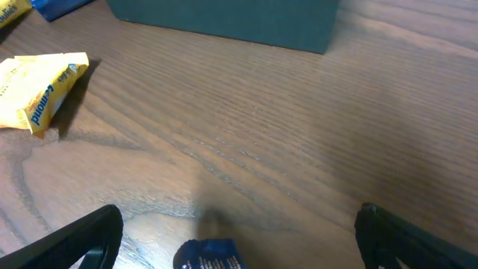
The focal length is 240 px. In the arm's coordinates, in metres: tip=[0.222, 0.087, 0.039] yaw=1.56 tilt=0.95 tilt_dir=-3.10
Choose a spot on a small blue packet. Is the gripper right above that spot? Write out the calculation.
Small blue packet: pixel (210, 253)
Where the gripper would land: (242, 237)
Error right in the picture ≈ -0.015 m
Error up in the picture ≈ -0.009 m
Picture right, in the arm's axes = (cos(yaw), sin(yaw)) = (cos(1.56), sin(1.56)) = (0.011, 1.000)
Picture up, in the arm's axes = (-sin(yaw), cos(yaw)) = (-1.000, 0.011)
Move = error right × picture right + error up × picture up = -0.015 × (0.011, 1.000) + (-0.009) × (-1.000, 0.011) = (0.009, -0.015) m
New position = tip + move = (0.222, 0.087) + (0.009, -0.015) = (0.231, 0.072) m
Length of the move = √(0.009² + (-0.015)²) = 0.017 m
Lined up (within 0.02 m)? 0.017 < 0.02, so yes
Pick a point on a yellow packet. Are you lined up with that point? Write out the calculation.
Yellow packet: pixel (39, 78)
Where the gripper would land: (242, 237)
Error right in the picture ≈ -0.147 m
Error up in the picture ≈ 0.103 m
Picture right, in the arm's axes = (cos(yaw), sin(yaw)) = (cos(1.56), sin(1.56)) = (0.011, 1.000)
Picture up, in the arm's axes = (-sin(yaw), cos(yaw)) = (-1.000, 0.011)
Move = error right × picture right + error up × picture up = -0.147 × (0.011, 1.000) + 0.103 × (-1.000, 0.011) = (-0.105, -0.146) m
New position = tip + move = (0.222, 0.087) + (-0.105, -0.146) = (0.117, -0.059) m
Length of the move = √((-0.105)² + (-0.146)²) = 0.180 m
Lined up (within 0.02 m)? 0.180 ≥ 0.02, so no
